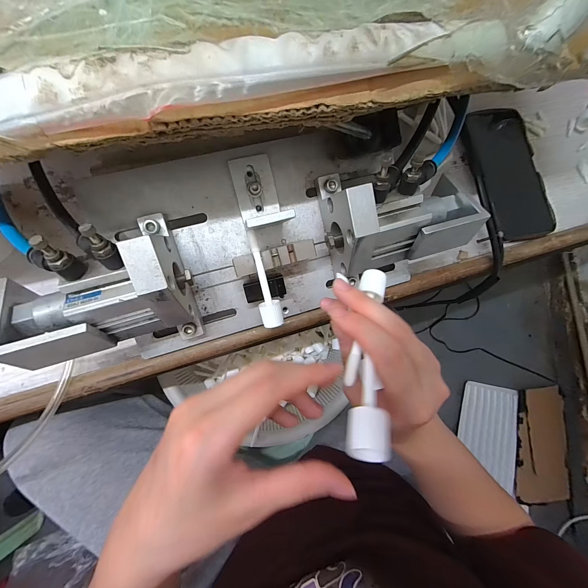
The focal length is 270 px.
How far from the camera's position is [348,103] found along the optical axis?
0.162 metres

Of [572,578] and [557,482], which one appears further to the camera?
[557,482]

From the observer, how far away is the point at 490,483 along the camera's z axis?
263 mm

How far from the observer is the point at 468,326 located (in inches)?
46.17

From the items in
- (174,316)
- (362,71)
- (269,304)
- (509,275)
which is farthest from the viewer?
(509,275)

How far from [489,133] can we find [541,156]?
8.0 centimetres

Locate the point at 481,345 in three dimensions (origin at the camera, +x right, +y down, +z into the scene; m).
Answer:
(0.792, 0.216, 1.131)

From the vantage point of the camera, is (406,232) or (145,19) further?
(406,232)

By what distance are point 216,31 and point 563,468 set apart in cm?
171.5

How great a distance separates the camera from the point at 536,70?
169 mm

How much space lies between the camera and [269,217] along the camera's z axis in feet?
0.627

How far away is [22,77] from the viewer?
12.7 cm

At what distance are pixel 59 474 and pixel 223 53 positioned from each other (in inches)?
16.18

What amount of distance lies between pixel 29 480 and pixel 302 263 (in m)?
0.371

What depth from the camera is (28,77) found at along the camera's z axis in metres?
0.128

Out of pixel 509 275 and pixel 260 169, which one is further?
pixel 509 275

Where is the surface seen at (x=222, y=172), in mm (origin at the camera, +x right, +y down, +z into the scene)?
(-63, -107, 235)

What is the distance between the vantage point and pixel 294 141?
0.797ft

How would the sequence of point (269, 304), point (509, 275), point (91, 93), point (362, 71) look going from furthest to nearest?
point (509, 275), point (269, 304), point (362, 71), point (91, 93)

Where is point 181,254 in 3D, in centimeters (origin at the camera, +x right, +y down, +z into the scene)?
(-10.0, -3.5, 24.0)

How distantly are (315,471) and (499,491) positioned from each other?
0.250 m

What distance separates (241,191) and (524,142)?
0.368 meters

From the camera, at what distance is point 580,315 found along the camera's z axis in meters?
1.102
